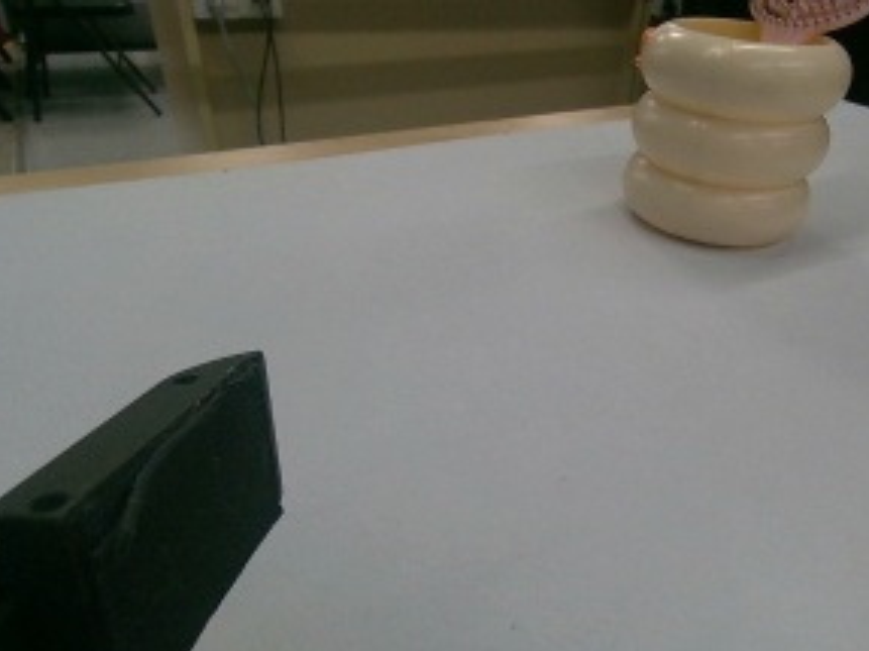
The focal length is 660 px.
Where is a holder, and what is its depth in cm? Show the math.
Location: (737, 134)
Opposite edges: (632, 114), (826, 151)
Size in pixels = sqrt((826 - 632)^2 + (151 - 114)^2) = 197 px
True size: about 10.0 cm
Distance from the camera = focal length * true size / size in pixels = 660 * 10.0 / 197 = 33.5 cm
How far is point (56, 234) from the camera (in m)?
0.316
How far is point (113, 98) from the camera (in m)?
2.923
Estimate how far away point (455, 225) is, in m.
0.357
